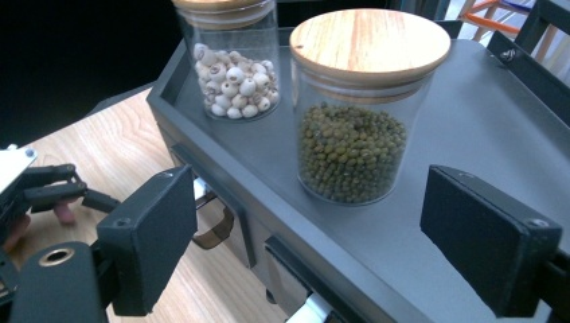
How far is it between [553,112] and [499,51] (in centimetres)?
8.7

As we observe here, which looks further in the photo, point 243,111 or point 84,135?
point 84,135

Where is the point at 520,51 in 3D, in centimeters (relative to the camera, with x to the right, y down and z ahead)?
(19.7, -9.2, 24.2)

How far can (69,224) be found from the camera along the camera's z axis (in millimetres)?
336

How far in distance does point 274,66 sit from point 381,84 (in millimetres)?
115

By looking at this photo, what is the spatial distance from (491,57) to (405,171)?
182 millimetres

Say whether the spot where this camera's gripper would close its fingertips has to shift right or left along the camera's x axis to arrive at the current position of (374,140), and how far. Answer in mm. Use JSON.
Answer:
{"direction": "right", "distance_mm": 34}

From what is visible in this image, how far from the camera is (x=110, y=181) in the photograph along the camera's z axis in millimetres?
376

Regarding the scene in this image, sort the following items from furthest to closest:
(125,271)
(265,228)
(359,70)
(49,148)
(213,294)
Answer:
1. (49,148)
2. (213,294)
3. (265,228)
4. (359,70)
5. (125,271)

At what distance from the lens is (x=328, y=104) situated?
0.131 meters

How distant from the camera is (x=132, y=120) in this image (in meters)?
0.461

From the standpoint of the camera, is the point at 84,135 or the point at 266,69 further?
the point at 84,135

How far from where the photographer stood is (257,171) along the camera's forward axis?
188mm

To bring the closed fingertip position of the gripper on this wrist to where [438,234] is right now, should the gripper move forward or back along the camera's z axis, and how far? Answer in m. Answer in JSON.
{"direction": "back", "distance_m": 0.024}

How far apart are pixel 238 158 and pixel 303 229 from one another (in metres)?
0.083

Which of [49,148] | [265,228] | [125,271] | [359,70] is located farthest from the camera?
[49,148]

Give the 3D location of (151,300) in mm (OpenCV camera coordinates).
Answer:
(-32, 34, 71)

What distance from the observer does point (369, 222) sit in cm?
15.6

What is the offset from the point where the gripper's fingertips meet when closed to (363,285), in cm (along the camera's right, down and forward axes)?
(2.2, 4.2, 0.1)

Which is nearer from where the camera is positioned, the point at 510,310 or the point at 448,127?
the point at 510,310

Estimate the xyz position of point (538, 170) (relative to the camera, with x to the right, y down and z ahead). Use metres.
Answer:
(0.153, 0.005, 0.175)

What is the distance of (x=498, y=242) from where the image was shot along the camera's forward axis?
66 millimetres

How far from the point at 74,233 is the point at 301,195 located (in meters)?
0.298

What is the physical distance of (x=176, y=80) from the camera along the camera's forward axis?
25.0 cm

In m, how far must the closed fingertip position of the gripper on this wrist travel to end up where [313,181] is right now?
0.055

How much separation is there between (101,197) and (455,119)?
34.5cm

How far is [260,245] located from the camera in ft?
0.617
